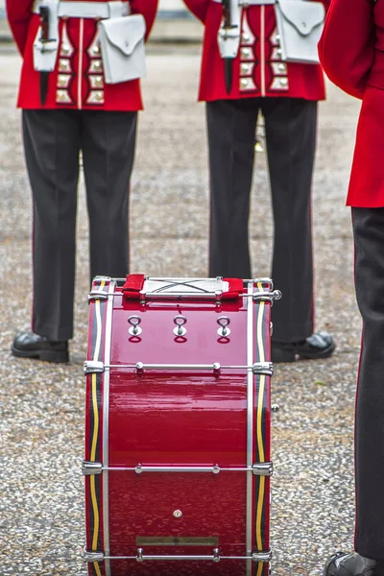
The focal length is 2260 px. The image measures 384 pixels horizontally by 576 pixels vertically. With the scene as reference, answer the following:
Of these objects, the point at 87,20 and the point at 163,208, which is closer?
the point at 87,20

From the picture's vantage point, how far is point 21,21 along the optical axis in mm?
8039

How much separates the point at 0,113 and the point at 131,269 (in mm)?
9412

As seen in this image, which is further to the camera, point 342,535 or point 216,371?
point 342,535

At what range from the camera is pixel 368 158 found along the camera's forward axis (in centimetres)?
476

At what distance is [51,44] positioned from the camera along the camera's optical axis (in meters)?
7.80

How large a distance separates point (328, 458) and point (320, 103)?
51.3 ft

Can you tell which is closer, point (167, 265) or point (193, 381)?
point (193, 381)

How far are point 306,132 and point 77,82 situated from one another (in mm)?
873

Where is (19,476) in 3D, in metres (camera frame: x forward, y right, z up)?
(6.46, -0.49, -0.54)

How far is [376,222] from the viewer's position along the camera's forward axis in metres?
4.69

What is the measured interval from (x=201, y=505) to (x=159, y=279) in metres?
0.69

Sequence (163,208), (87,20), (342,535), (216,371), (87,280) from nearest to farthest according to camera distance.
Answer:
(216,371) < (342,535) < (87,20) < (87,280) < (163,208)

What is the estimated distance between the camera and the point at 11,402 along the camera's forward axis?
300 inches

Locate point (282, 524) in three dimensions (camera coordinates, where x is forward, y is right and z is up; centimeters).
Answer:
(592, 24, -62)

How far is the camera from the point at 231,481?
4.74m

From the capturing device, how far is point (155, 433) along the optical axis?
4723 mm

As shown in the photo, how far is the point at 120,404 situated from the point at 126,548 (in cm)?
32

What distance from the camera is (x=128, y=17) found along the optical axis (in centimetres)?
796

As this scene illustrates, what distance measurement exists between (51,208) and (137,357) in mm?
3464

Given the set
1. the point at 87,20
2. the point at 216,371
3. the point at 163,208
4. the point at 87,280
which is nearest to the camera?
the point at 216,371

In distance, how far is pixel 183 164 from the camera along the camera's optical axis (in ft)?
54.1

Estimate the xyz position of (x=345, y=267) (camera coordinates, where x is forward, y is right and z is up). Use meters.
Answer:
(11.30, 0.76, 0.10)
